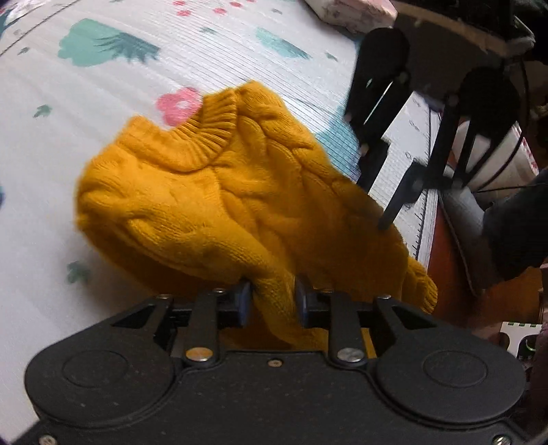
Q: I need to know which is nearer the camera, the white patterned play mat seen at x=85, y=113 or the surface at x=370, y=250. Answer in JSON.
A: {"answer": "surface at x=370, y=250"}
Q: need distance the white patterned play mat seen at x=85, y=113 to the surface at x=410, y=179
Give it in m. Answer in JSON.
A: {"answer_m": 0.317}
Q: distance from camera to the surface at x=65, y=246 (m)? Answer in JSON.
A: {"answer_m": 0.171}
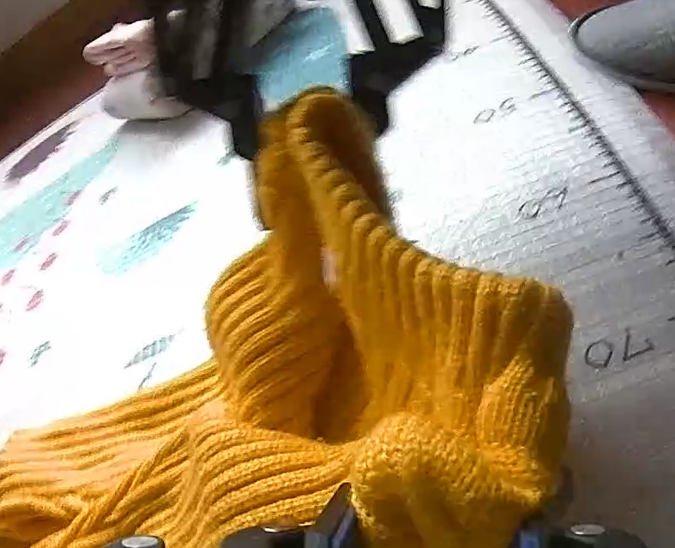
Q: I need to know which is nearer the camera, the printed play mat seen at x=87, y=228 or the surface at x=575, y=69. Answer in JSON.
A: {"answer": "surface at x=575, y=69"}
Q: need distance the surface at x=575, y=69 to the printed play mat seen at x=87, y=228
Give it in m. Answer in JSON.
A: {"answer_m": 0.426}
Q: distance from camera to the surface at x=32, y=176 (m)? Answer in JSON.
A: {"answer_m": 0.757}
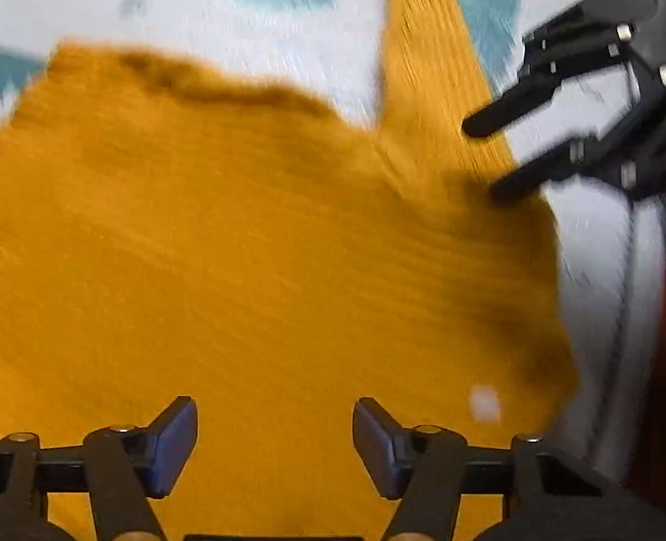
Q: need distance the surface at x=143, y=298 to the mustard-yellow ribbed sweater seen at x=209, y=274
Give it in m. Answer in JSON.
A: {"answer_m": 0.035}
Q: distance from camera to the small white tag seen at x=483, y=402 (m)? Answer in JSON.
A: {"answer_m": 0.212}
